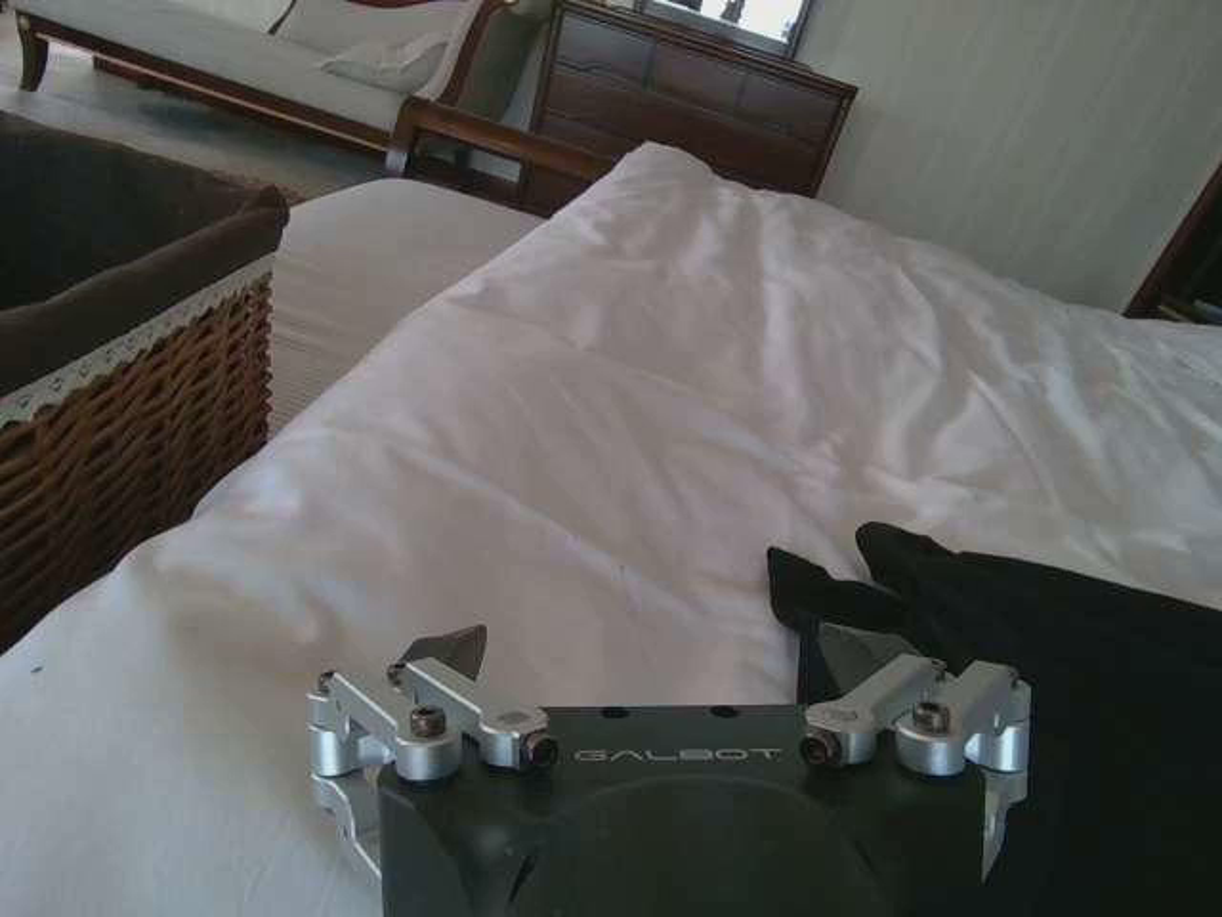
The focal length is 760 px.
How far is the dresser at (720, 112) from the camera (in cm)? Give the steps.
Actual size ≈ 112.4 cm
Edges: (545, 63), (834, 145)
Size in pixels = √((834 − 545)² + (145 − 63)²) = 300 px
Depth = focal length × actual size / size in pixels = 760 × 112.4 / 300 = 284.7 cm
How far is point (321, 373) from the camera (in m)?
0.757
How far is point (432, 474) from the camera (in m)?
0.307
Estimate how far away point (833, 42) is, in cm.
305.6
